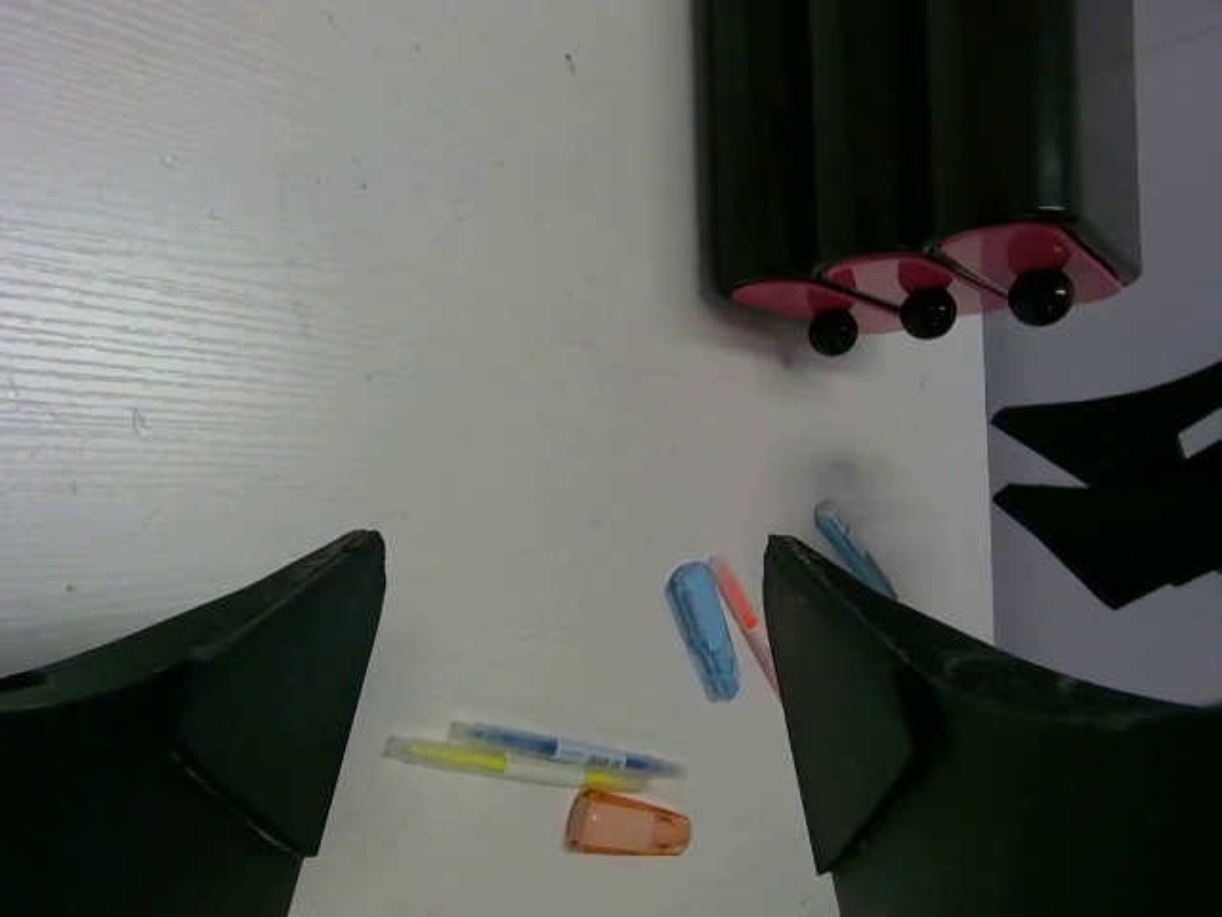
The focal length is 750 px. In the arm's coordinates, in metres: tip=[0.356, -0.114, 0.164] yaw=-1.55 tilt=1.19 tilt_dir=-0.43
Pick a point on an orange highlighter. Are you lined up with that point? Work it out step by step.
Orange highlighter: at (745, 616)
Where the gripper would land, going straight down: (260, 547)
Gap right in the picture ≈ 0.282 m
Gap up in the picture ≈ -0.041 m
Picture right, in the arm's axes = (cos(yaw), sin(yaw)) = (cos(-1.55), sin(-1.55)) = (0.021, -1.000)
Picture up, in the arm's axes = (-sin(yaw), cos(yaw)) = (1.000, 0.021)
Move = gap right * picture right + gap up * picture up = 0.282 * (0.021, -1.000) + (-0.041) * (1.000, 0.021) = (-0.035, -0.283) m
Target = tip + move = (0.356, -0.114) + (-0.035, -0.283) = (0.321, -0.397) m
Length of the move = sqrt((-0.035)^2 + (-0.283)^2) = 0.285 m
Lined up (within 0.02 m)? 0.285 >= 0.02, so no
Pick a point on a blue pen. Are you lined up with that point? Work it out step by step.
Blue pen: at (472, 734)
Where the gripper would land, going straight down: (260, 547)
Gap right in the picture ≈ 0.090 m
Gap up in the picture ≈ -0.077 m
Picture right, in the arm's axes = (cos(yaw), sin(yaw)) = (cos(-1.55), sin(-1.55)) = (0.021, -1.000)
Picture up, in the arm's axes = (-sin(yaw), cos(yaw)) = (1.000, 0.021)
Move = gap right * picture right + gap up * picture up = 0.090 * (0.021, -1.000) + (-0.077) * (1.000, 0.021) = (-0.075, -0.092) m
Target = tip + move = (0.356, -0.114) + (-0.075, -0.092) = (0.281, -0.206) m
Length of the move = sqrt((-0.075)^2 + (-0.092)^2) = 0.119 m
Lined up (within 0.02 m)? 0.119 >= 0.02, so no
